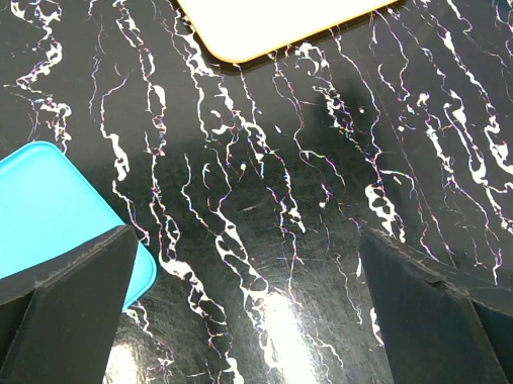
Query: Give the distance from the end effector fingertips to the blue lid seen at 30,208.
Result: 29.9 cm
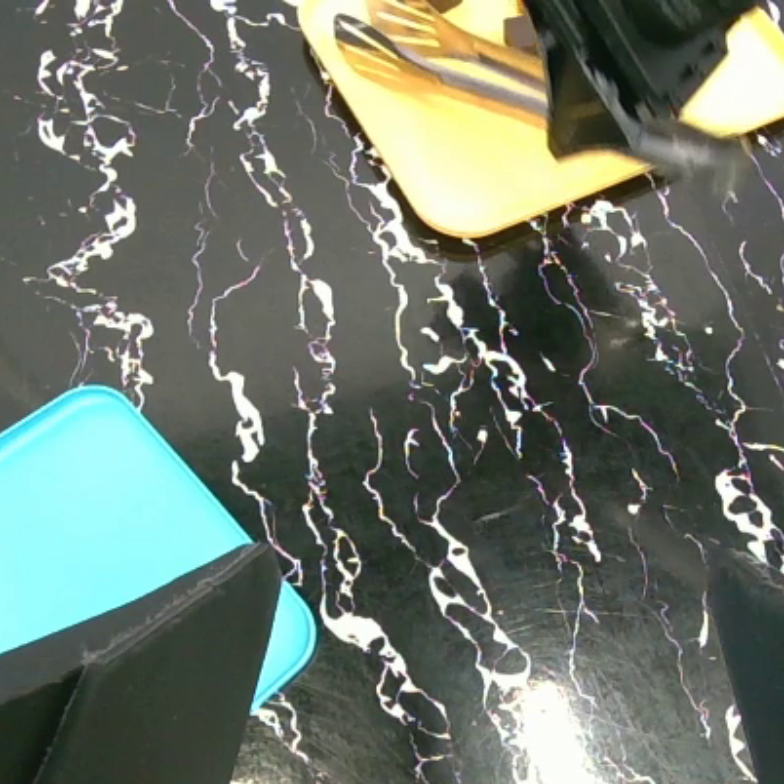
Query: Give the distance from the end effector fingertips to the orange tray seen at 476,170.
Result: 38.3 cm
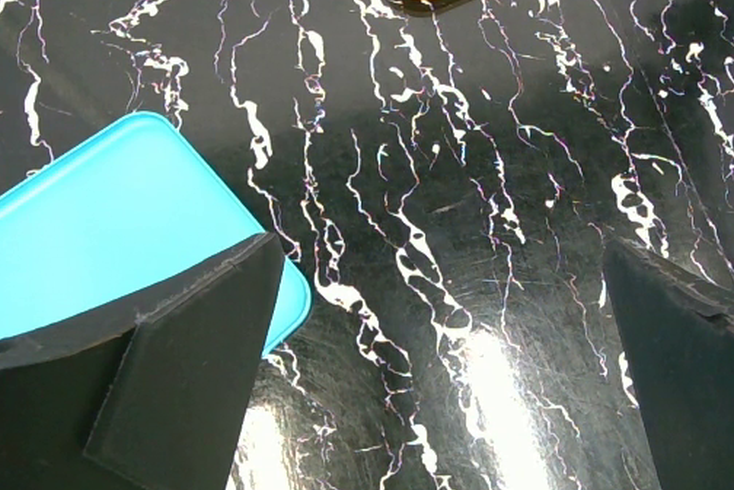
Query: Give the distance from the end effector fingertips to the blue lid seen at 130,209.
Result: 29.9 cm
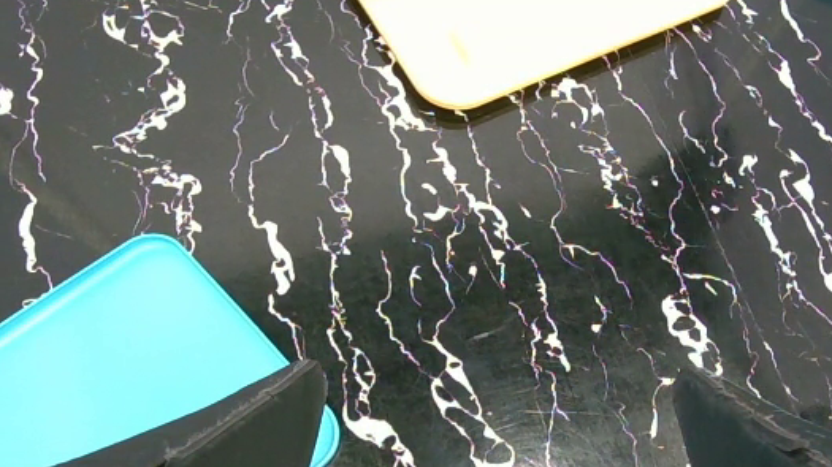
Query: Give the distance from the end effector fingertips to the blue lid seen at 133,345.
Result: 30.6 cm
